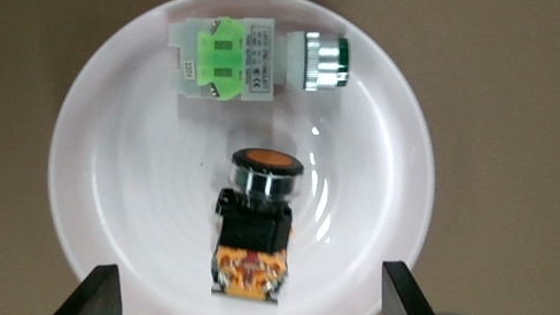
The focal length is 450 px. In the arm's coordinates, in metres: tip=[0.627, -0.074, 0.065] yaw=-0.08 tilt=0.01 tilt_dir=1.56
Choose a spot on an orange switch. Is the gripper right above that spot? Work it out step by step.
Orange switch: pixel (258, 222)
Going straight down, the gripper lands at: (256, 225)
Error right in the image ≈ 0.001 m
Error up in the image ≈ 0.001 m
Image right, in the arm's axes = (cos(yaw), sin(yaw)) = (cos(-0.08), sin(-0.08)) = (0.997, -0.080)
Image up, in the arm's axes = (-sin(yaw), cos(yaw)) = (0.080, 0.997)
Move = error right × image right + error up × image up = 0.001 × (0.997, -0.080) + 0.001 × (0.080, 0.997) = (0.001, 0.001) m
Target = tip + move = (0.627, -0.074) + (0.001, 0.001) = (0.628, -0.073) m
Distance to move = √(0.001² + 0.001²) = 0.001 m
Lined up (within 0.02 m)? 0.001 < 0.02, so yes
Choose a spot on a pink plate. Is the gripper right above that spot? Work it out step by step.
Pink plate: pixel (117, 176)
Going straight down, the gripper lands at: (256, 225)
Error right in the image ≈ -0.073 m
Error up in the image ≈ 0.018 m
Image right, in the arm's axes = (cos(yaw), sin(yaw)) = (cos(-0.08), sin(-0.08)) = (0.997, -0.080)
Image up, in the arm's axes = (-sin(yaw), cos(yaw)) = (0.080, 0.997)
Move = error right × image right + error up × image up = -0.073 × (0.997, -0.080) + 0.018 × (0.080, 0.997) = (-0.071, 0.024) m
Target = tip + move = (0.627, -0.074) + (-0.071, 0.024) = (0.556, -0.050) m
Distance to move = √((-0.071)² + 0.024²) = 0.075 m
Lined up (within 0.02 m)? 0.075 ≥ 0.02, so no
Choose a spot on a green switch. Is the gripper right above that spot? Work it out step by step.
Green switch: pixel (255, 61)
Going straight down, the gripper lands at: (256, 225)
Error right in the image ≈ 0.001 m
Error up in the image ≈ 0.076 m
Image right, in the arm's axes = (cos(yaw), sin(yaw)) = (cos(-0.08), sin(-0.08)) = (0.997, -0.080)
Image up, in the arm's axes = (-sin(yaw), cos(yaw)) = (0.080, 0.997)
Move = error right × image right + error up × image up = 0.001 × (0.997, -0.080) + 0.076 × (0.080, 0.997) = (0.007, 0.076) m
Target = tip + move = (0.627, -0.074) + (0.007, 0.076) = (0.634, 0.002) m
Distance to move = √(0.007² + 0.076²) = 0.076 m
Lined up (within 0.02 m)? 0.076 ≥ 0.02, so no
